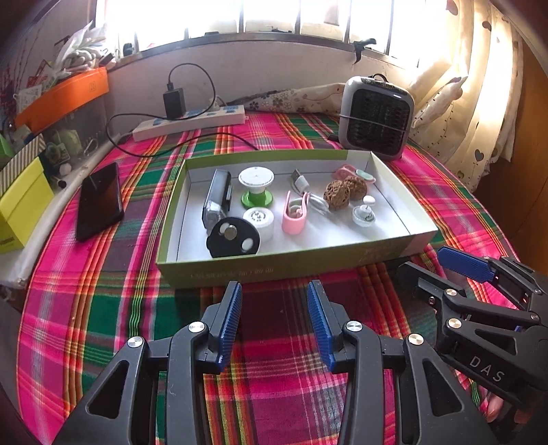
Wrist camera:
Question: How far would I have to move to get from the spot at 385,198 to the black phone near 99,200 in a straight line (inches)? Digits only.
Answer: 14.8

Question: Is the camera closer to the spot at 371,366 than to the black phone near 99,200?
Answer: Yes.

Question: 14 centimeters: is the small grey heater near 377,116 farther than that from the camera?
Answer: Yes.

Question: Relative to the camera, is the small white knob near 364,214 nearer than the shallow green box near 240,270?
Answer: No.

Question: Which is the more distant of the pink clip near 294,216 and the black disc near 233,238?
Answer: pink clip

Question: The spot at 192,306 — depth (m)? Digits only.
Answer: 0.144

